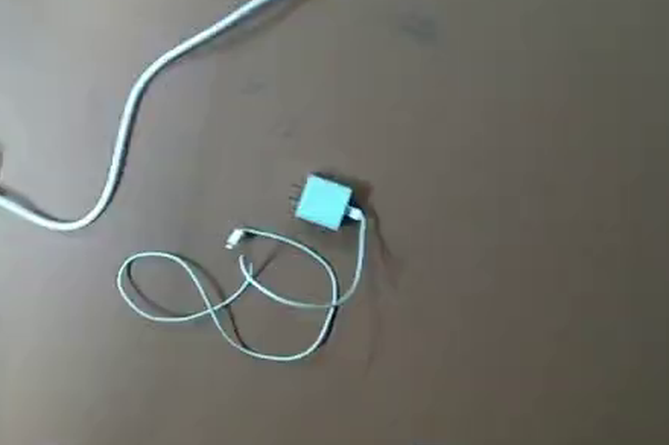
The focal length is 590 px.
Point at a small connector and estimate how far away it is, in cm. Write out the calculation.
Pixel: (326, 207)
Edges: (302, 194), (350, 213)
Span in the image = sqrt((350 - 302)^2 + (213 - 194)^2) = 52 px
Actual span ≈ 4.9 cm
Distance = focal length * actual span / span in the image = 590 * 4.9 / 52 = 55.6 cm
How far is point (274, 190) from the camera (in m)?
0.58
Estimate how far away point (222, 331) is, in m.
0.62
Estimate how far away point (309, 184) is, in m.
0.56
